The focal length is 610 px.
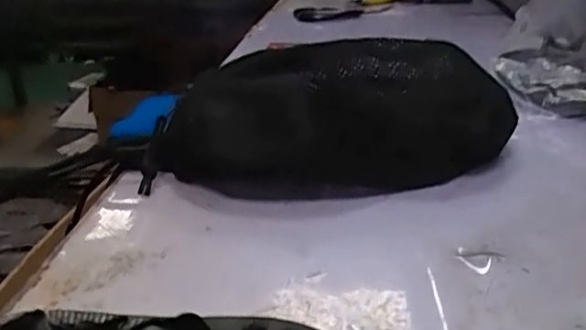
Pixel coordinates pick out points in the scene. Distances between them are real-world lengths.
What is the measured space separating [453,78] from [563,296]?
22.4cm

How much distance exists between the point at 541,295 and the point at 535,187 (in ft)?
0.541

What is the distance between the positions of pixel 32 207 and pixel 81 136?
1.034 m

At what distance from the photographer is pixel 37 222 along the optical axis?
1561mm

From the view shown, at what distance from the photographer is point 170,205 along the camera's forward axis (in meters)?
0.407

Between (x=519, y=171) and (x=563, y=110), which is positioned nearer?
(x=519, y=171)

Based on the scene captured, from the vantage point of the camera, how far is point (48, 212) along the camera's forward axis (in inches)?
61.91

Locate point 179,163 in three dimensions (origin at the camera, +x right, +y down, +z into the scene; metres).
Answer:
(-0.085, -0.001, 0.454)

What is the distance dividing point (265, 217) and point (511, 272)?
15.5 centimetres

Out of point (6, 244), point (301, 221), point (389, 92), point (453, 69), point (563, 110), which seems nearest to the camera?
point (301, 221)

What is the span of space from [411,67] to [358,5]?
26.44 inches

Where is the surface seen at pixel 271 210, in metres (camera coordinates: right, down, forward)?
(-0.014, 0.030, 0.397)

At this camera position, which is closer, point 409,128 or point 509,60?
point 409,128

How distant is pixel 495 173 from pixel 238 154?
18.4 centimetres

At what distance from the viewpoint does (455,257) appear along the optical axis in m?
0.335

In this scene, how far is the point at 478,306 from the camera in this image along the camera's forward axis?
0.294 m

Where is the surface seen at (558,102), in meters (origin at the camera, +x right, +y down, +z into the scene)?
(0.236, -0.056, 0.537)

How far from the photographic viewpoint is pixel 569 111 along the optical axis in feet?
1.751

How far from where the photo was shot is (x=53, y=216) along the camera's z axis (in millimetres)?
1554

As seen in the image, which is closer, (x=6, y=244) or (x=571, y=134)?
(x=571, y=134)

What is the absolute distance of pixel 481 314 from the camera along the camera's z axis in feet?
0.948

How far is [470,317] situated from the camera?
0.287 meters

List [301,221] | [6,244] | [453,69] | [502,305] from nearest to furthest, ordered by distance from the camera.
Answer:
[502,305] < [301,221] < [453,69] < [6,244]
